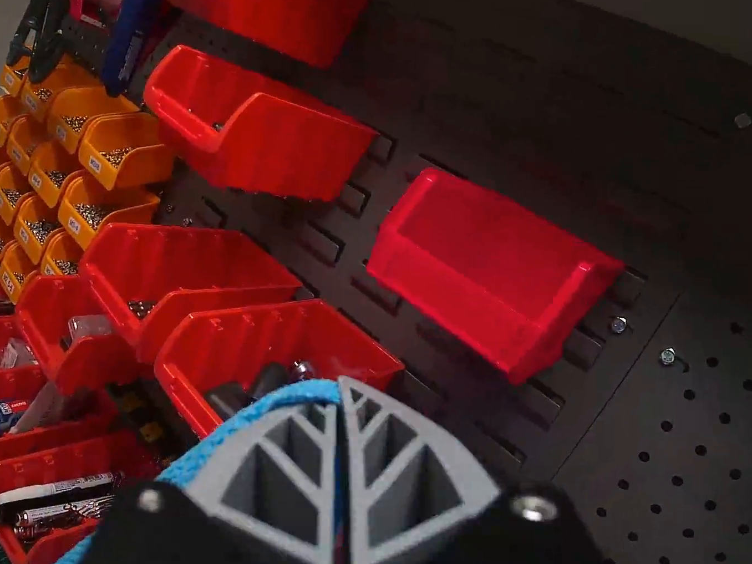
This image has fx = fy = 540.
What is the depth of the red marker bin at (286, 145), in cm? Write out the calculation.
Actual size ≈ 17.3 cm
Edge pixels: (144, 92), (349, 174)
Size in the image = √((349 − 144)² + (174 − 92)²) = 221 px
Depth = focal length × actual size ÷ size in the image = 540 × 17.3 ÷ 221 = 42.3 cm
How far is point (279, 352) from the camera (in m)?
0.443
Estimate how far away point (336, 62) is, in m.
0.492
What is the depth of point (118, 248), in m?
0.440
